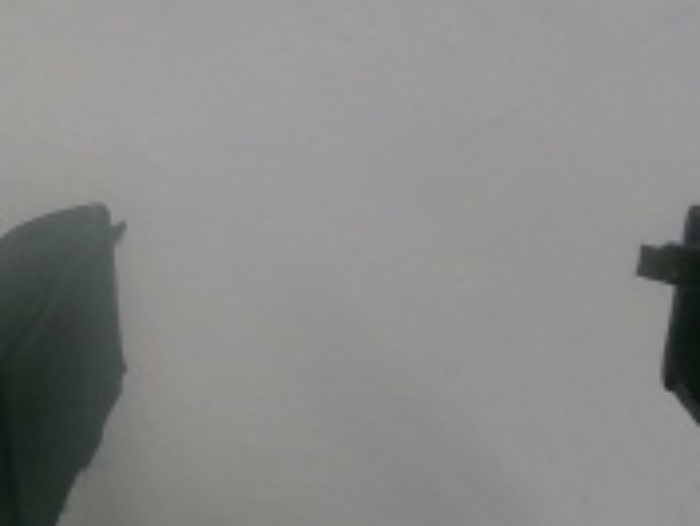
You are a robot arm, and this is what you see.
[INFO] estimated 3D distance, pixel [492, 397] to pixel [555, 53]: 6in.
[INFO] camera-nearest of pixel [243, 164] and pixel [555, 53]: Pixel [243, 164].
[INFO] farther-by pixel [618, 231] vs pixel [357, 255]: 2in.
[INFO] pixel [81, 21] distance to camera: 8in.
